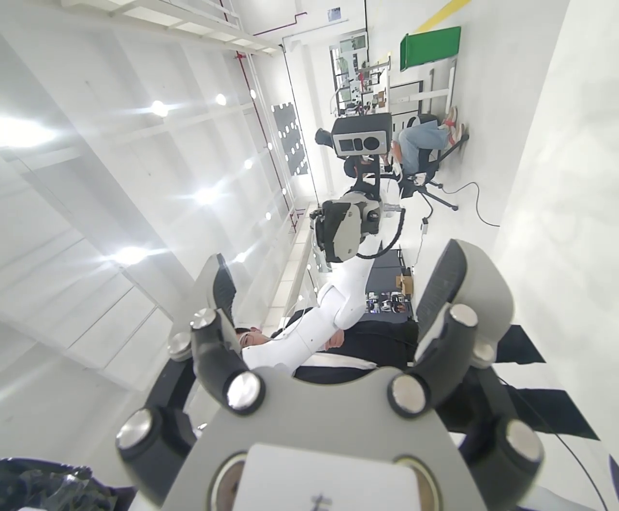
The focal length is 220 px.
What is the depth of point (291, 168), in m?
6.54
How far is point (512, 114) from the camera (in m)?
1.32
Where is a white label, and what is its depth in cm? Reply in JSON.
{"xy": [280, 478], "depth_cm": 4.3}
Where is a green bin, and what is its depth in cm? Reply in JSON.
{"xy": [428, 47], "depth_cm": 188.9}
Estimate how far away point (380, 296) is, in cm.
484.0
